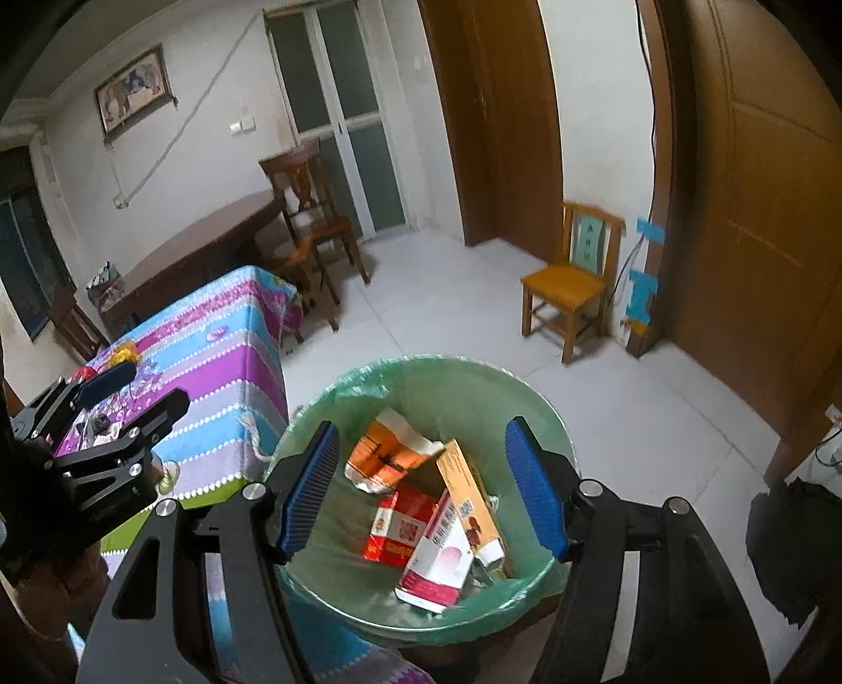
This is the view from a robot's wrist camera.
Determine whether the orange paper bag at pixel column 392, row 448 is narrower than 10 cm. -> yes
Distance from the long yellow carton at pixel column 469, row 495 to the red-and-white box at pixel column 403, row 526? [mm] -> Approximately 75 mm.
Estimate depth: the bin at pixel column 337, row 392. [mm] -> 294 mm or so.
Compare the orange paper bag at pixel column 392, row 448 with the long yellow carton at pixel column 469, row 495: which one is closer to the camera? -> Looks like the long yellow carton.
